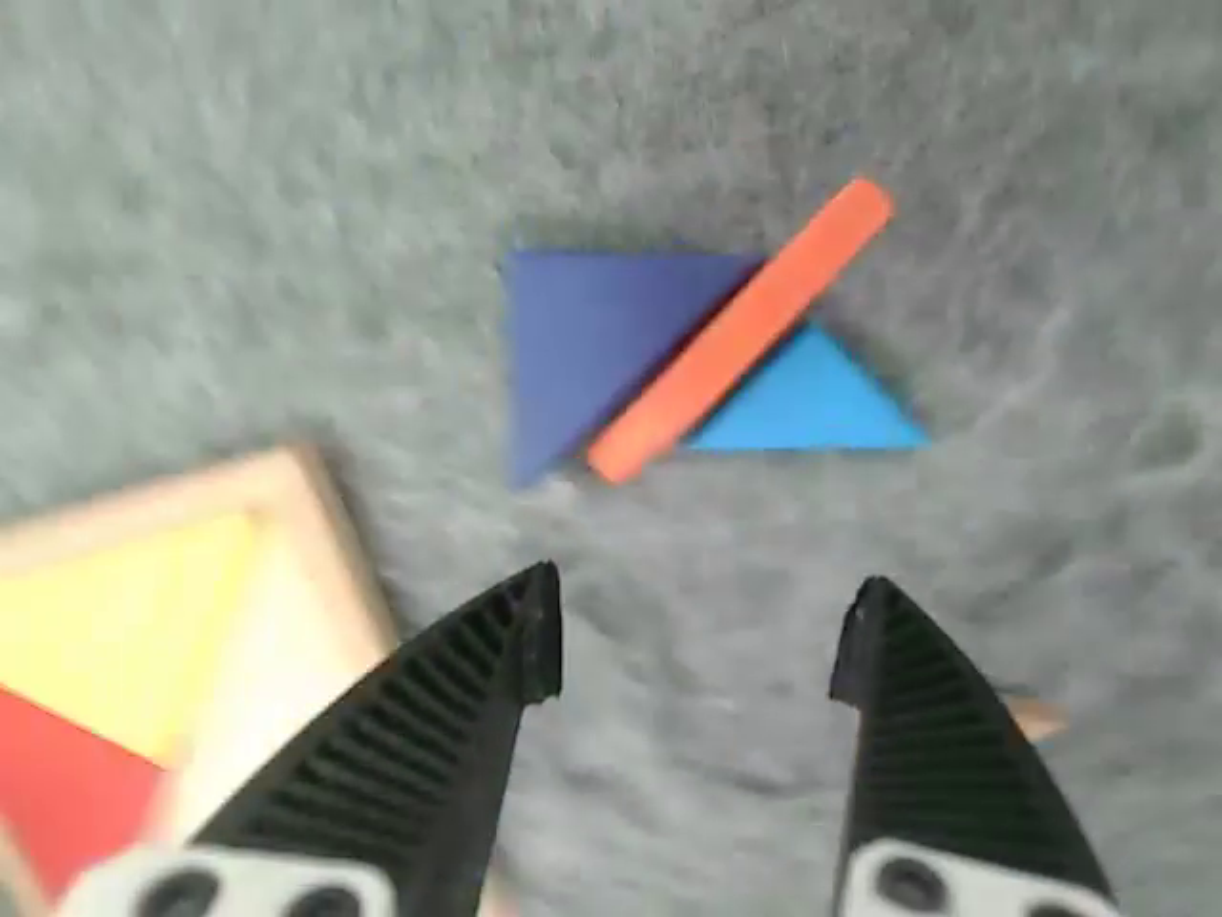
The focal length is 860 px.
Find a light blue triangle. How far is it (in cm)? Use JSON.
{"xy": [810, 400], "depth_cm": 16.8}
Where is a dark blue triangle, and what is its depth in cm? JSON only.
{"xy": [571, 344], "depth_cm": 17.1}
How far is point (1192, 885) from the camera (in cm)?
19.4
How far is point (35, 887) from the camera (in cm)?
23.4
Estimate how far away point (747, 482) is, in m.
0.182
